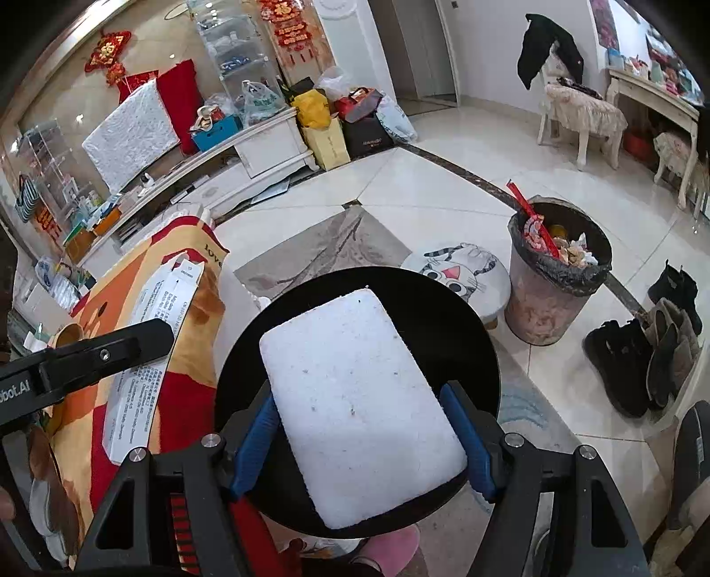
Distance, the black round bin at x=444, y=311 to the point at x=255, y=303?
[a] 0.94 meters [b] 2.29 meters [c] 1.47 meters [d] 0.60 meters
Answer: d
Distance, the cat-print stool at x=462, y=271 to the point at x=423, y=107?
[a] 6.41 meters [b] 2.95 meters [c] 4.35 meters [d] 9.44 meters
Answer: b
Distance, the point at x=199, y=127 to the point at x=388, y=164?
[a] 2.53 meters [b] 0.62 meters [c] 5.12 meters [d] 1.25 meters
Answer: d
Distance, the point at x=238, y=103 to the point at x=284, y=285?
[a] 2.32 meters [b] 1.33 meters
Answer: b
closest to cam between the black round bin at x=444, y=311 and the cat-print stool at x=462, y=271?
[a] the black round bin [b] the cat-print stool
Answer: a
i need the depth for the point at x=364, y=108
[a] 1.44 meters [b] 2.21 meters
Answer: a
